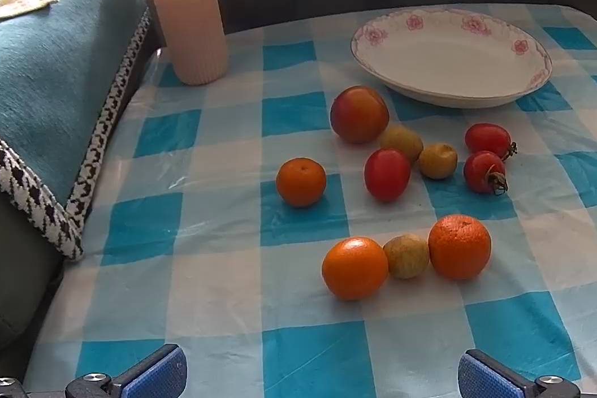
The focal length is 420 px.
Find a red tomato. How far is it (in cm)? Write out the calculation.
Position in the image: (387, 170)
Opposite edges: (387, 148), (387, 202)
Apparent span = 202 - 148 = 54 px
Physical span ≈ 3.4 cm
Depth = focal length × physical span / apparent span = 420 × 3.4 / 54 = 26.4 cm
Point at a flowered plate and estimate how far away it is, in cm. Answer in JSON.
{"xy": [453, 58], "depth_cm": 36.2}
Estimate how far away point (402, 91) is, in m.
0.304
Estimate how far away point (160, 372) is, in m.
0.116
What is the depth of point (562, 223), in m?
0.247
